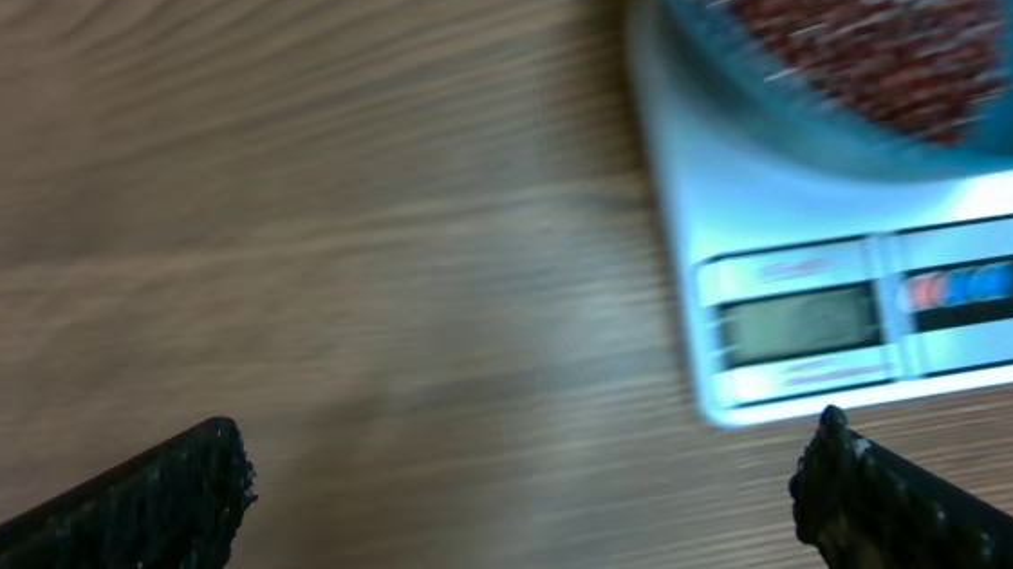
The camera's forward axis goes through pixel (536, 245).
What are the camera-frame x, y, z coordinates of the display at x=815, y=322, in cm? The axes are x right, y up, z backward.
10.4, -2.9, -21.9
